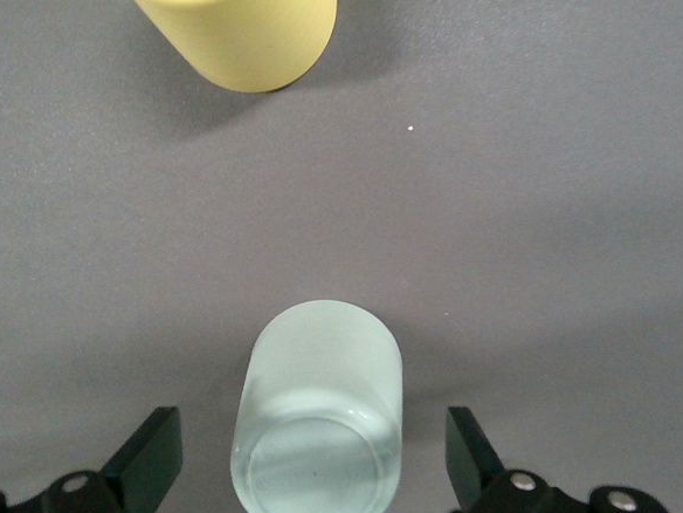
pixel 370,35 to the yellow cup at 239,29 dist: 3.1 in
